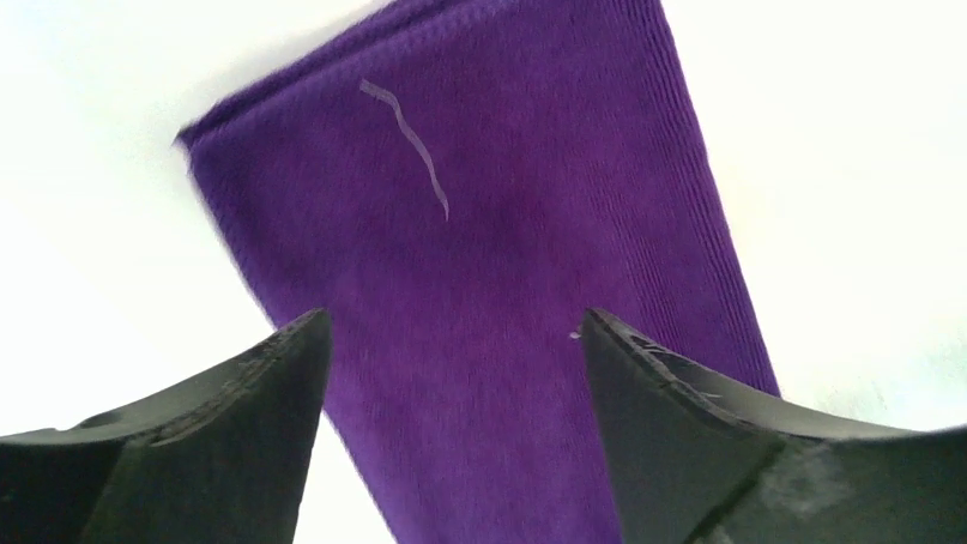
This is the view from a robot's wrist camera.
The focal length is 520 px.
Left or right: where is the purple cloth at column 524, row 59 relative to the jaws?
Right
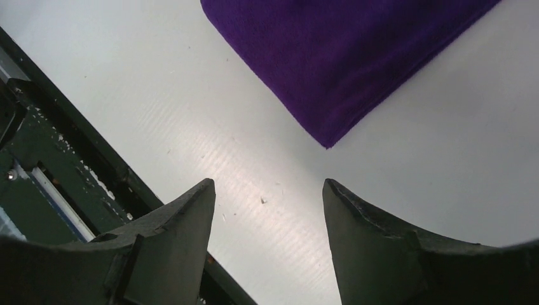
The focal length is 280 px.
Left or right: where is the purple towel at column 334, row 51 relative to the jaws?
Right
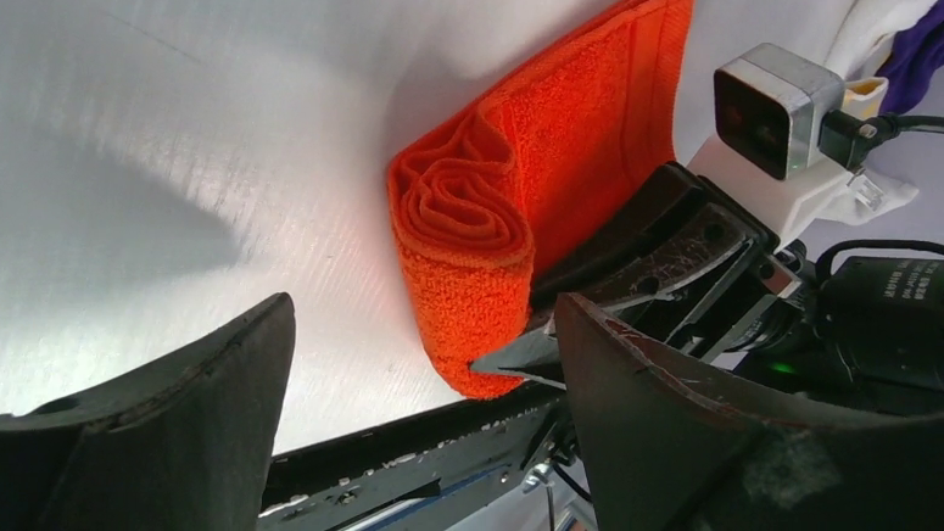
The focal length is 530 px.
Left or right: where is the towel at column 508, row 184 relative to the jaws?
Right
